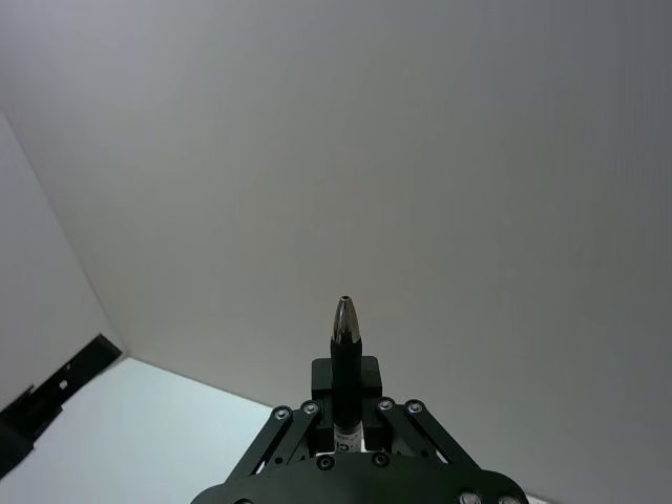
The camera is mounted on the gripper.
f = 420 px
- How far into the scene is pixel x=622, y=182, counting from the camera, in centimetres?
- 24.1 cm
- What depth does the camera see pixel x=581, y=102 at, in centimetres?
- 23.6 cm
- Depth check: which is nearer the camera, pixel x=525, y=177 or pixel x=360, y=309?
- pixel x=525, y=177
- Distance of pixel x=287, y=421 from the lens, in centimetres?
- 14.0 cm
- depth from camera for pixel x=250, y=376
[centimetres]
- 61.5 cm
